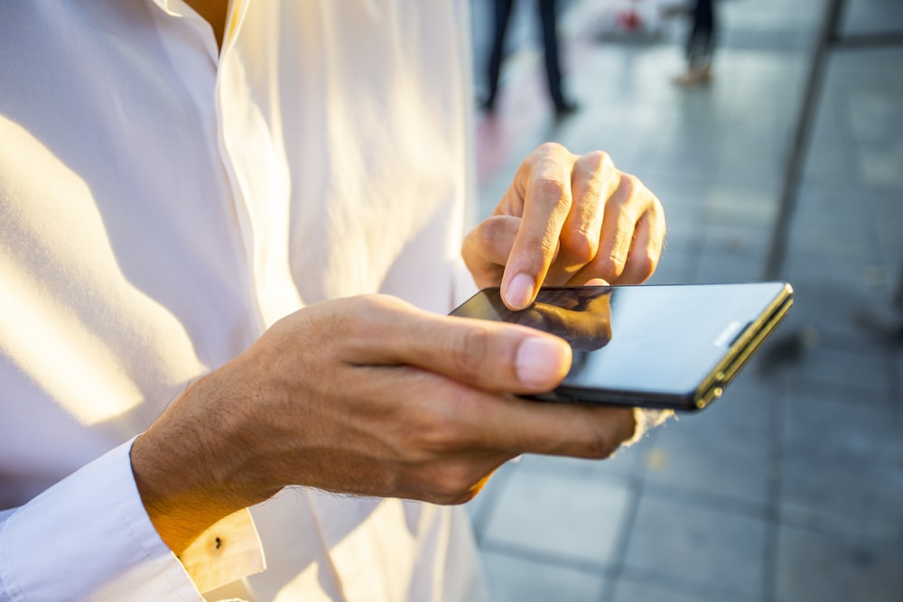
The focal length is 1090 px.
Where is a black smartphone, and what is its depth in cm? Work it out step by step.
Pixel: (646, 338)
Endpoints: (451, 314), (777, 325)
Span in pixels = √((777 - 451)² + (325 - 314)²) = 326 px
True span ≈ 12.5 cm
Distance = focal length · true span / span in pixels = 1090 · 12.5 / 326 = 41.8 cm
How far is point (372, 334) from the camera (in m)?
0.386
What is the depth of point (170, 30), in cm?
45.8
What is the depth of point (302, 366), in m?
0.397
